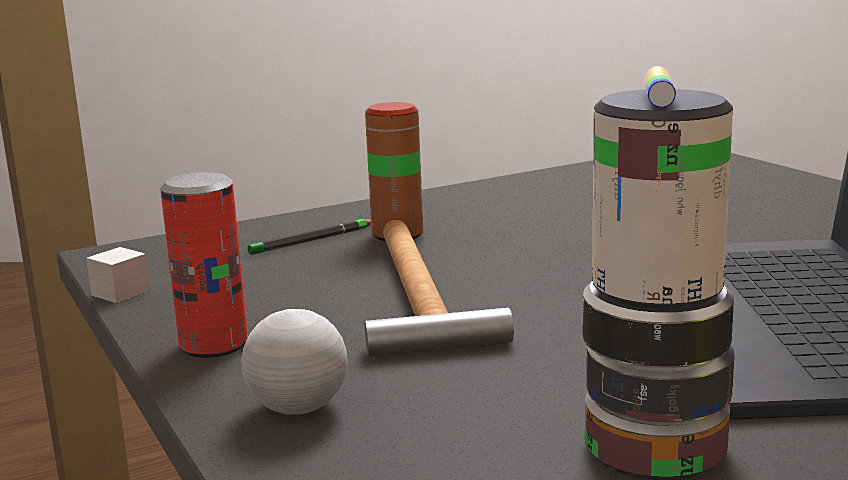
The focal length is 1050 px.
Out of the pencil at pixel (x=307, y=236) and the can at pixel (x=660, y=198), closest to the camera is the can.
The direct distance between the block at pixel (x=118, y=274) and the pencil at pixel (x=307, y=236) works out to 21 cm.
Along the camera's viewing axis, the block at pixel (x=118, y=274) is 91 cm out.
